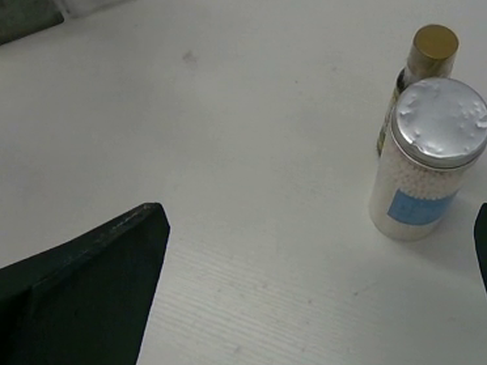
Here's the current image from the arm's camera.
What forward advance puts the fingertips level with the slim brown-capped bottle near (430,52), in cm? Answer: Close to 16.8 centimetres.
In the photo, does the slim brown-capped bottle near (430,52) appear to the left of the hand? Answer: no
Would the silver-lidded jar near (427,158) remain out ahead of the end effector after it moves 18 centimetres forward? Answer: no
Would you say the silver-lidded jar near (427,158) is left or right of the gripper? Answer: Right, judging by the image.
